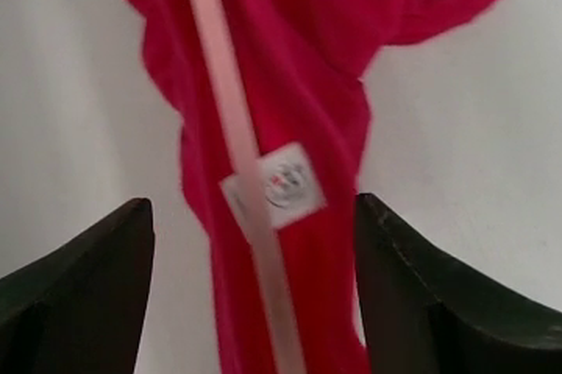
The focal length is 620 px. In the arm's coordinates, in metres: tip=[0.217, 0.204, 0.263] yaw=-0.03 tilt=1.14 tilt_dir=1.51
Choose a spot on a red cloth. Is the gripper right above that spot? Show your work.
Red cloth: at (314, 2)
Going straight down, the gripper lands at: (241, 264)
Gap right in the image ~ 0.043 m
Gap up in the image ~ 0.155 m
Image right, in the arm's axes = (cos(yaw), sin(yaw)) = (cos(-0.03), sin(-0.03)) = (1.000, -0.030)
Image up, in the arm's axes = (-sin(yaw), cos(yaw)) = (0.030, 1.000)
Move = gap right * image right + gap up * image up = 0.043 * (1.000, -0.030) + 0.155 * (0.030, 1.000) = (0.048, 0.154) m
Target = tip + move = (0.217, 0.204) + (0.048, 0.154) = (0.265, 0.358) m
Distance to move = sqrt(0.048**2 + 0.154**2) = 0.161 m
Lined up (within 0.02 m)? 0.161 >= 0.02, so no
